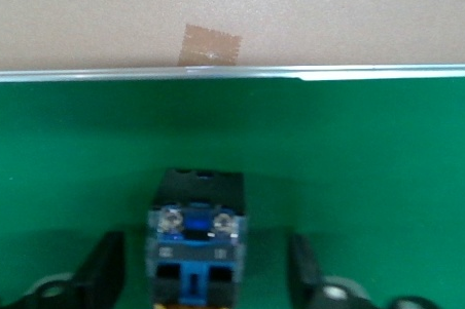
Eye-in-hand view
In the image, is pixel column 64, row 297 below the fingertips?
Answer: Yes.
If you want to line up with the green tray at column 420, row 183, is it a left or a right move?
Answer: Right.
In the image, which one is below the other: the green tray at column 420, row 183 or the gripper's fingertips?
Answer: The gripper's fingertips.
